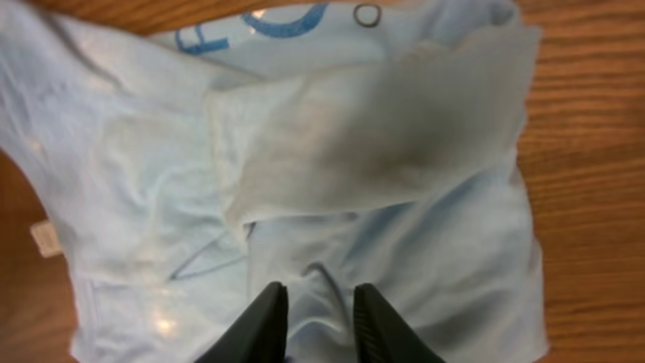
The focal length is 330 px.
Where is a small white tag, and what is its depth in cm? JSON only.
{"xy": [43, 233], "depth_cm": 26.6}
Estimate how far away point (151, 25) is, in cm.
20.8
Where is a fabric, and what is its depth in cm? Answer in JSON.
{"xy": [289, 155], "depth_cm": 18.2}
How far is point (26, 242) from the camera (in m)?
0.273
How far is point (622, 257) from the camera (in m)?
0.179
